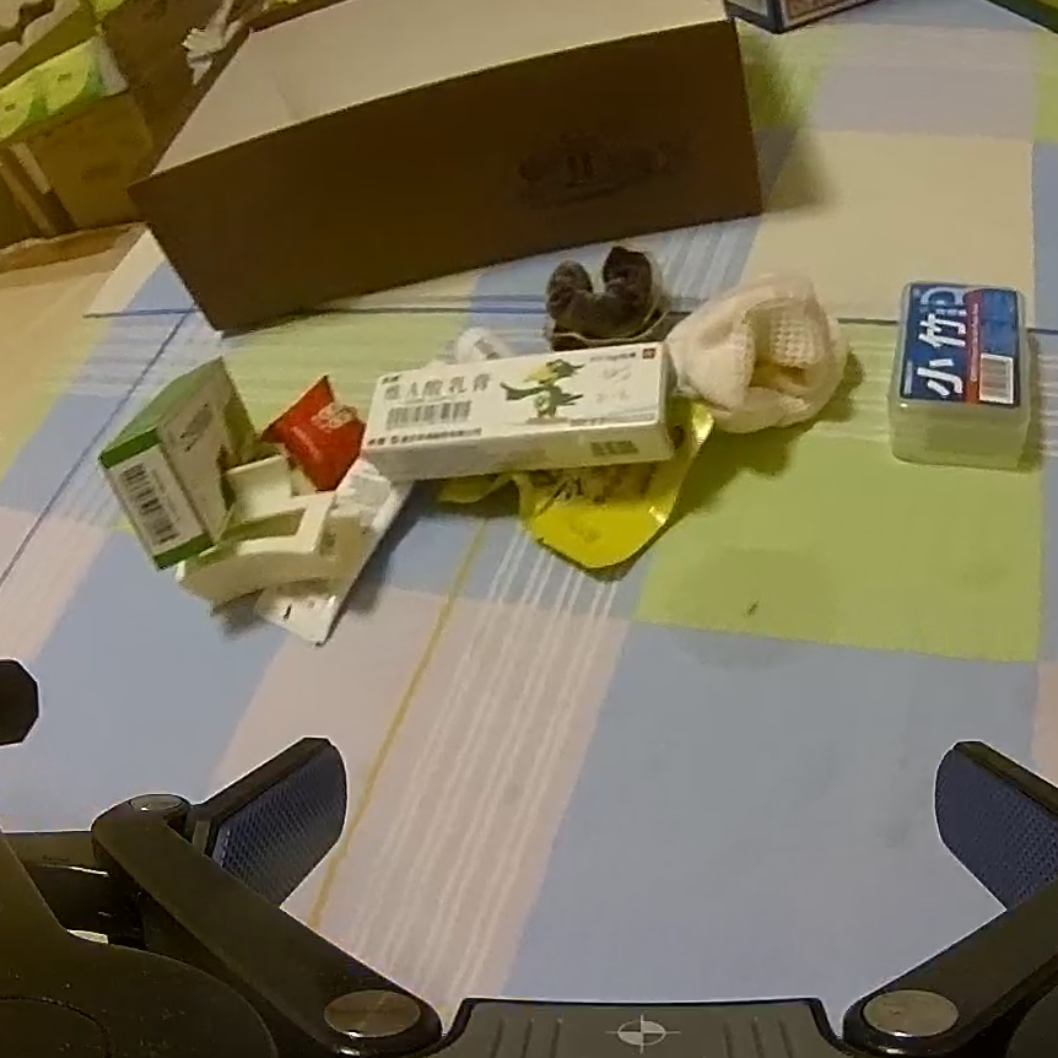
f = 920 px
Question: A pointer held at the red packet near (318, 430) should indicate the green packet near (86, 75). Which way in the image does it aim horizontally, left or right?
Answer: left

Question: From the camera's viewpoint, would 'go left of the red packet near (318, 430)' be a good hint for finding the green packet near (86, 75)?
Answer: yes

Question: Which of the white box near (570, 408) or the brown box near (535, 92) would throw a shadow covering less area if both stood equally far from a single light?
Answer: the white box

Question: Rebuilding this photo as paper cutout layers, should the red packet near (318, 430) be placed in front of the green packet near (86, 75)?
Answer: yes

